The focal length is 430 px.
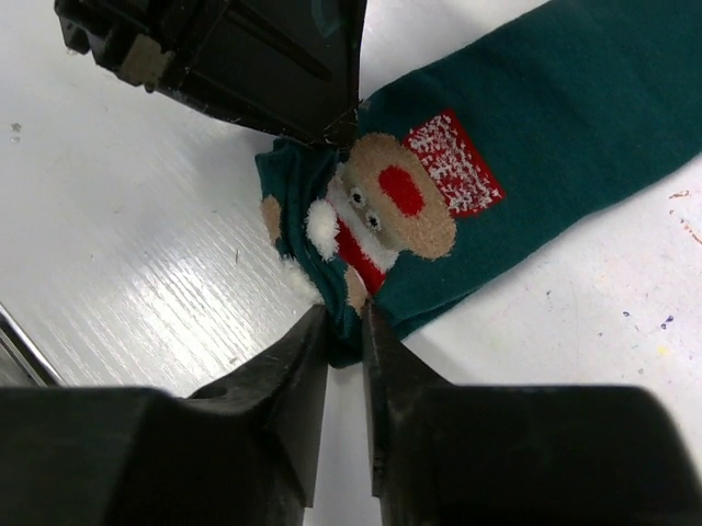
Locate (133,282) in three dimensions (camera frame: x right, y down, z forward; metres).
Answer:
(-0.084, 0.008, 0.159)

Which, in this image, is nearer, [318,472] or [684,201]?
[318,472]

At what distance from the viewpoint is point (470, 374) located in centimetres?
15.7

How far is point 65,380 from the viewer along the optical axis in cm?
15.3

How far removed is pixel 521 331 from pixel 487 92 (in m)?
0.093

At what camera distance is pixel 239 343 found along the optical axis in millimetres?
157

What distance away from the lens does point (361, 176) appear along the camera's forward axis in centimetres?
15.9

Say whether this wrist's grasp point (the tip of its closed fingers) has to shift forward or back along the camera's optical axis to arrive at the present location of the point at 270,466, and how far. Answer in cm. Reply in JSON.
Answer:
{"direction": "back", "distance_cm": 7.9}

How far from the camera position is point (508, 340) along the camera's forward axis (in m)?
0.159

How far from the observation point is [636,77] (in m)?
0.171

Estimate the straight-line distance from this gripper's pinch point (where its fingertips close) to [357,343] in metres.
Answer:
0.011

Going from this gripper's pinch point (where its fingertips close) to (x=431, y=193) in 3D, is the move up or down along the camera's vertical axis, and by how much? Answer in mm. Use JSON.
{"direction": "up", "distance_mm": 43}

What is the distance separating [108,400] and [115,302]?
5.61 inches

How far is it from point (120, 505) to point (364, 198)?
132 millimetres

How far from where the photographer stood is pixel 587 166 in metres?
0.163

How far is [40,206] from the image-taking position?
0.534 feet

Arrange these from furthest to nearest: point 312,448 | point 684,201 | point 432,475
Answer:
point 684,201, point 312,448, point 432,475

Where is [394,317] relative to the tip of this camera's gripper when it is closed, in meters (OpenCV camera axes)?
(0.017, 0.001, 0.002)

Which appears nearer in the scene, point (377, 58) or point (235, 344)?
point (235, 344)

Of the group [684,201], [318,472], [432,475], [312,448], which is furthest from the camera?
[684,201]

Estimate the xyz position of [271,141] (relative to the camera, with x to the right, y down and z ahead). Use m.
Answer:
(-0.035, -0.047, 0.169)

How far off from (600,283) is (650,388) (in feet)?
0.138

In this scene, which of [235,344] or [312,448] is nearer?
[312,448]

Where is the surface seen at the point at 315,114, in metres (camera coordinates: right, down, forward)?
(-0.014, -0.047, 0.138)

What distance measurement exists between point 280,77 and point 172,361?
0.105 metres

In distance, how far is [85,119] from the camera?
0.169 metres

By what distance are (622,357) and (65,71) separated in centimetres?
24.5
